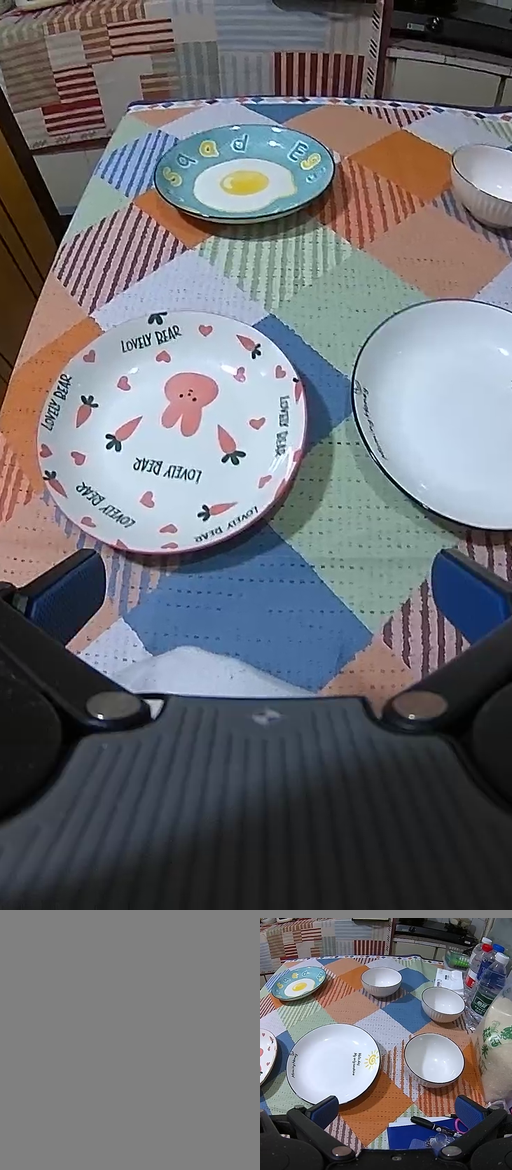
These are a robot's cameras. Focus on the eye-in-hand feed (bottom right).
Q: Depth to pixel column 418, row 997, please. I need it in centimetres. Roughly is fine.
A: I'd estimate 57 centimetres.
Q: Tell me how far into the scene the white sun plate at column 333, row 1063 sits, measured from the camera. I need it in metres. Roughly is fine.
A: Roughly 0.40 metres.
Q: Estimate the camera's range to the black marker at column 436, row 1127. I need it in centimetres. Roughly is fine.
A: About 31 centimetres.
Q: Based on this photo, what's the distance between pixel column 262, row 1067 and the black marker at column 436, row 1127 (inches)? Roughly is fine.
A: About 16 inches, straight-line.
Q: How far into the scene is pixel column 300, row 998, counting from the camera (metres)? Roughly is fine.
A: Its depth is about 0.53 metres.
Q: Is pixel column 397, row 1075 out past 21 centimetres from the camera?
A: Yes
